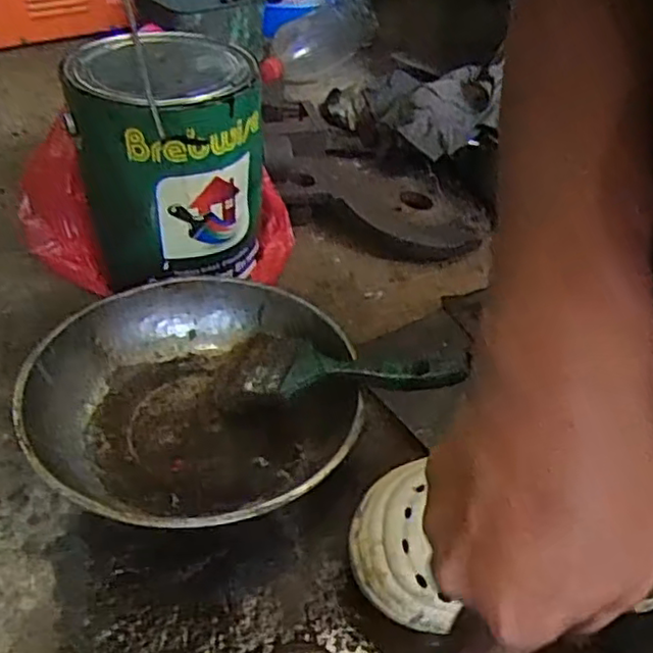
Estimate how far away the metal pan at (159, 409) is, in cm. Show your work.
Edge pixels: (12, 402), (363, 402)
True span ≈ 27.0 cm
Apparent span = 363 − 12 = 351 px
Focal length ≈ 680 px
Depth = focal length × true span / apparent span = 680 × 27.0 / 351 = 52.3 cm
